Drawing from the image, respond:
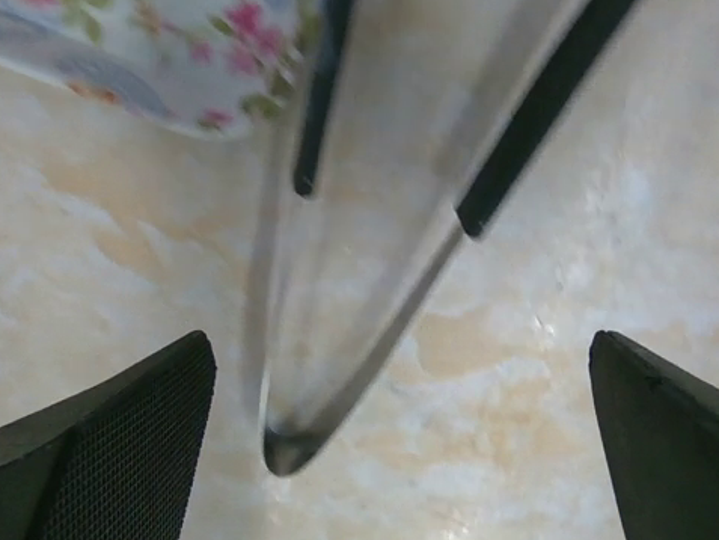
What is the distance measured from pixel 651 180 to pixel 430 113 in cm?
7.5

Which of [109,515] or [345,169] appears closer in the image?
[109,515]

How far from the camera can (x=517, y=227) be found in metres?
0.211

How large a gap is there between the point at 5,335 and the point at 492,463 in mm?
182

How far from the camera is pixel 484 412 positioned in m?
0.242

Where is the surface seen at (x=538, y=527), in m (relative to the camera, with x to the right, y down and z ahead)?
(0.074, 0.106, 0.265)

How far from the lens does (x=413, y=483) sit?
0.840 feet

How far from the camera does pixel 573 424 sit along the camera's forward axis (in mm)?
243

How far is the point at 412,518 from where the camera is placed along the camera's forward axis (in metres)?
0.264

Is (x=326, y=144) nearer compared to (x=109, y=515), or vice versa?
(x=109, y=515)

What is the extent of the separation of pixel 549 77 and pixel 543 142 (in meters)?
0.020

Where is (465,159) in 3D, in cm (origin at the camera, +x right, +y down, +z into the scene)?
(3.3, -3.5, 20.2)

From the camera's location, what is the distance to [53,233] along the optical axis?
214mm

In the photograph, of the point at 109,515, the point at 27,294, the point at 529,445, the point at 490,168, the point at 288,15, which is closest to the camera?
the point at 109,515

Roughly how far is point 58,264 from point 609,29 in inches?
7.40

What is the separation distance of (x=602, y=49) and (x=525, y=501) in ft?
0.572

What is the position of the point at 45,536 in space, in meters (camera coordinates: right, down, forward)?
(-0.038, 0.032, 0.082)

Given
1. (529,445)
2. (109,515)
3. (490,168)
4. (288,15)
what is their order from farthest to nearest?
(529,445), (490,168), (288,15), (109,515)

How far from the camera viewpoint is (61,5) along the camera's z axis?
18.2cm

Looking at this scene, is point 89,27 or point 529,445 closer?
point 89,27

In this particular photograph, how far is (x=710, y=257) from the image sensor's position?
214 mm

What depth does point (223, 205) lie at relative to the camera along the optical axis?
210mm
